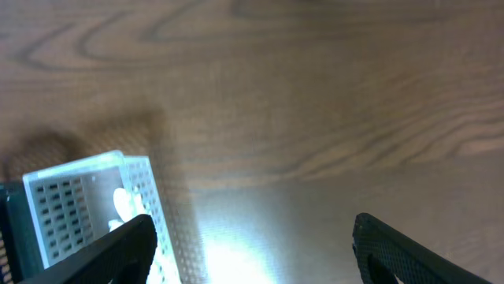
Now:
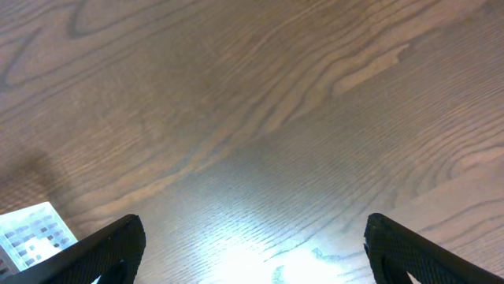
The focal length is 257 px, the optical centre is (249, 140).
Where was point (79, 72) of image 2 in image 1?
[227, 49]
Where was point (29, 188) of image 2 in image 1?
[133, 138]
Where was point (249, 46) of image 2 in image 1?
[393, 83]
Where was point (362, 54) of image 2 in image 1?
[496, 127]
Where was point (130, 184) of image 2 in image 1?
[233, 169]
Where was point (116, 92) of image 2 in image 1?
[253, 79]
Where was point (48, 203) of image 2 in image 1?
[147, 158]
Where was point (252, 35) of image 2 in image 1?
[399, 74]
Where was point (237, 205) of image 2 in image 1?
[328, 225]
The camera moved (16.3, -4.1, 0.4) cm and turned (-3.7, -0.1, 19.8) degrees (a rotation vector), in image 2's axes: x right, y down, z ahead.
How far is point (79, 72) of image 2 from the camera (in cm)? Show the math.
Match in image 1: (227, 49)
Lens distortion: small
With the camera's turn undone = (227, 49) rotated by (3.7, 0.1, -19.8) degrees = (194, 43)
Shift in x = 194 - 79 = 115 px
Pixels from centre = 194 - 249 = -55 px
Depth = (focal length * move right - pixels from centre * move ahead) / shift = (257 * 16.3 - (-55) * 0.4) / 115 = (4189.1 - (-22)) / 115 = 4211.1 / 115 = 36.6 cm
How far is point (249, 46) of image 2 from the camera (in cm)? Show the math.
Match in image 1: (393, 83)
Lens distortion: small
With the camera's turn undone = (393, 83) rotated by (3.7, 0.1, -19.8) degrees = (365, 19)
Shift in x = 365 - 249 = 116 px
Pixels from centre = 365 - 249 = 116 px
Depth = (focal length * move right - pixels from centre * move ahead) / shift = (257 * 16.3 - 116 * 0.4) / 116 = (4189.1 - 46.4) / 116 = 4142.7 / 116 = 35.7 cm
